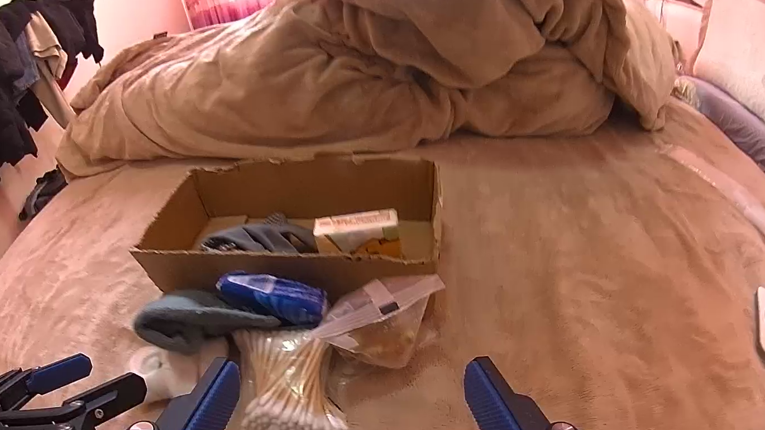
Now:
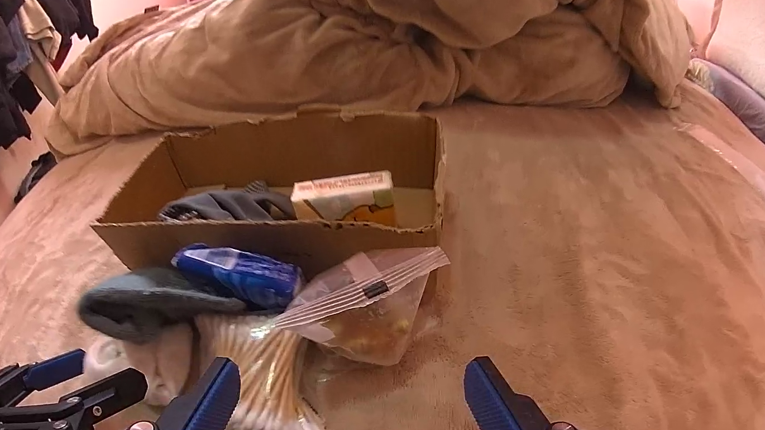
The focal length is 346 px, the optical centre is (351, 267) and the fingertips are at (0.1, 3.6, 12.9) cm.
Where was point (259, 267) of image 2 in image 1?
[293, 291]
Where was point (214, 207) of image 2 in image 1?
[248, 240]
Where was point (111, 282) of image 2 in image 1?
[163, 303]
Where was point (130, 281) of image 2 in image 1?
[177, 301]
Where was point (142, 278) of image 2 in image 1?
[187, 299]
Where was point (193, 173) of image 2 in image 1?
[216, 205]
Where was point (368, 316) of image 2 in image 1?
[383, 329]
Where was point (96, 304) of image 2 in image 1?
[152, 321]
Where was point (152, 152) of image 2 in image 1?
[180, 185]
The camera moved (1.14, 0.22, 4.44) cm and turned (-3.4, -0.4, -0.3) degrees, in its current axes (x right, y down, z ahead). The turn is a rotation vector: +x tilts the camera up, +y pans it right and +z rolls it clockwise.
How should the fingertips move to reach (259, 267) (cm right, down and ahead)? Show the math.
In image 1: (293, 291)
Lens distortion: small
Without the rotation = (293, 291) rotated by (3.4, 0.4, 0.3) degrees = (296, 270)
Shift in x = 296 - 259 = 37 px
Pixels from centre = 296 - 351 = -55 px
Depth = (focal length · move right - pixels from centre · move ahead) / shift = (346 · 1.14 - (-55) · 4.44) / 37 = (394.44 - (-244.2)) / 37 = 638.64 / 37 = 17.3 cm
Right of the camera = (x - centre x) · depth / focal length = (259 - 351) · 17.3 / 346 = -4.6 cm
Down from the camera = (y - centre y) · depth / focal length = (267 - 267) · 17.3 / 346 = 0.0 cm
Offset = (right, down, depth) - fingertips = (-4.6, 0.0, 17.3) - (0.1, 3.6, 12.9) = (-4.7, -3.6, 4.4) cm
If I closed now, would that point be between the fingertips? no
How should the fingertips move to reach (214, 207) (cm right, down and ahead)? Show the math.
In image 1: (248, 240)
Lens distortion: too large to triangulate
Estimated depth ≈ 20.2 cm
Right of the camera ≈ -8.6 cm
Down from the camera ≈ -3.8 cm
Offset = (right, down, depth) - fingertips = (-8.6, -3.8, 20.2) - (0.1, 3.6, 12.9) = (-8.7, -7.4, 7.3) cm
If I closed now, would that point be between the fingertips? no
